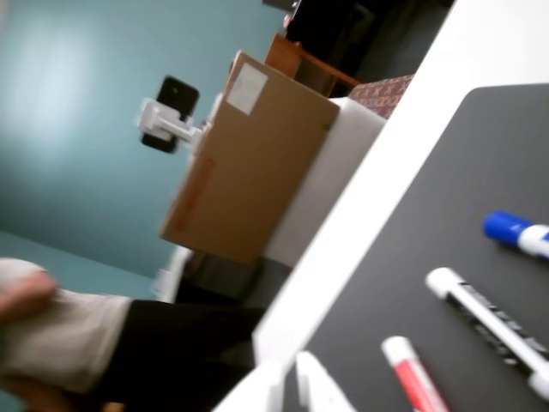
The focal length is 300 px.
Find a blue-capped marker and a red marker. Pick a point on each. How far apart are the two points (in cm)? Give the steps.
Blue-capped marker: at (506, 227), depth ≈ 16.9 cm
Red marker: at (420, 390), depth ≈ 17.2 cm
Difference across the image ≈ 10.5 cm
Depth difference = 17.2 − 16.9 = 0.3 cm
Total distance = √(difference across the image² + depth difference²) = √(10.5² + 0.3²) = 10.5 cm
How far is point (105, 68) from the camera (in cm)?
194.9
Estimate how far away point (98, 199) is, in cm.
225.4
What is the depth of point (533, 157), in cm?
18.0
